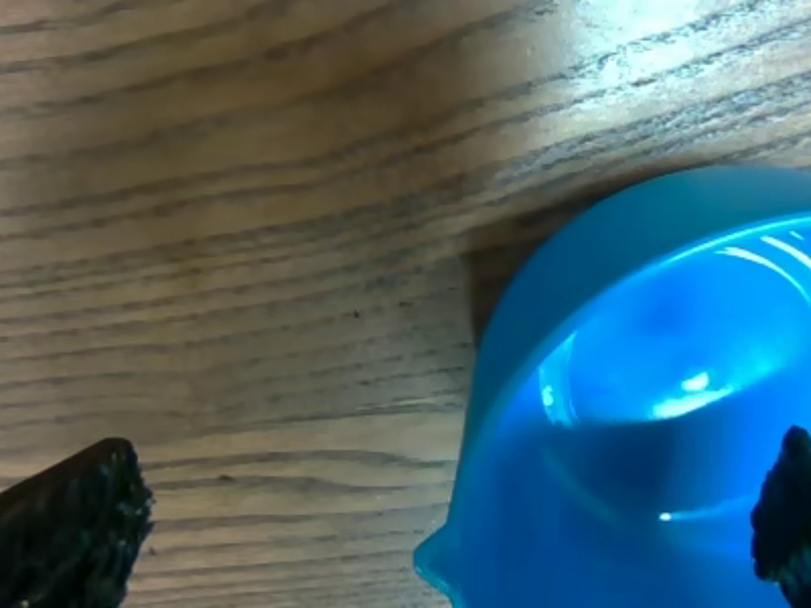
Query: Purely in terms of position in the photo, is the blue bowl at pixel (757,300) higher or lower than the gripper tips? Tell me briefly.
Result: The blue bowl at pixel (757,300) is higher in the photo.
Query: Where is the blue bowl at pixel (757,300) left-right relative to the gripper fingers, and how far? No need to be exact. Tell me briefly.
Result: 5 centimetres to the right.
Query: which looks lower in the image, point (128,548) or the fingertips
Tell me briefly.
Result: Point (128,548) is lower in the image.
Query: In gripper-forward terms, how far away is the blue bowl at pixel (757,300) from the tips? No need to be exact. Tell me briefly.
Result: 3 centimetres or so.
